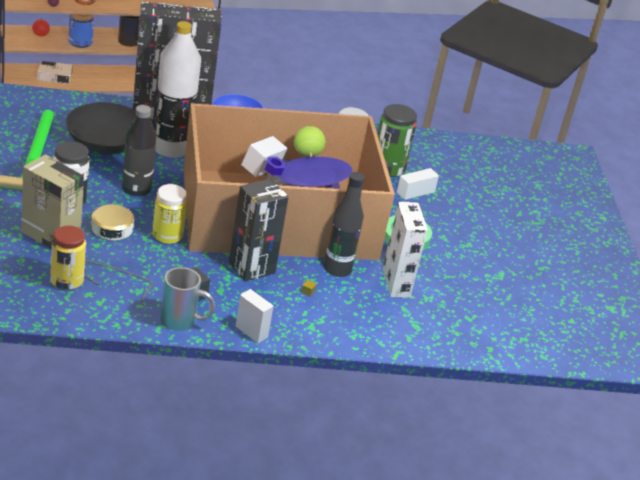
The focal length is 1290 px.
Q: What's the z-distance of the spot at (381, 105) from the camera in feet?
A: 16
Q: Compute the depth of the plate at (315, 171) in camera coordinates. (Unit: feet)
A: 9
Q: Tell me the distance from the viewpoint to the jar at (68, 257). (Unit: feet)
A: 8
